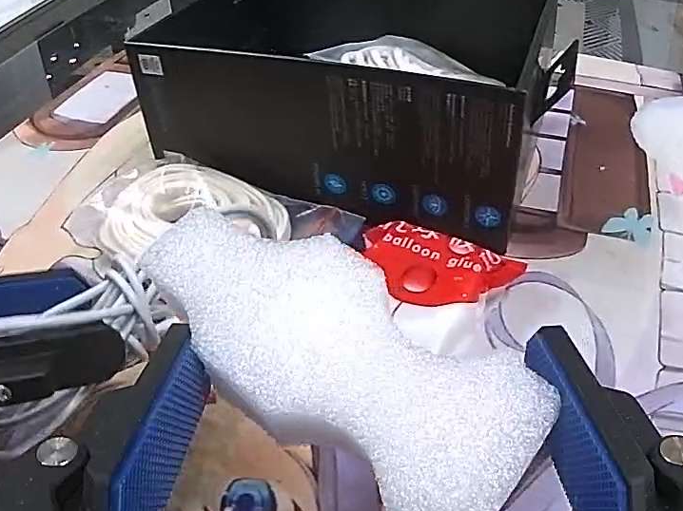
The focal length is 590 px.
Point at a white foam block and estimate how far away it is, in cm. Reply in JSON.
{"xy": [294, 332], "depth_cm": 11.0}
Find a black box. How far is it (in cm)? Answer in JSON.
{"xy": [236, 97], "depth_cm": 23.4}
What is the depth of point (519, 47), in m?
0.294
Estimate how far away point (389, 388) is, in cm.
10.1
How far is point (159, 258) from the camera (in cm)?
12.6
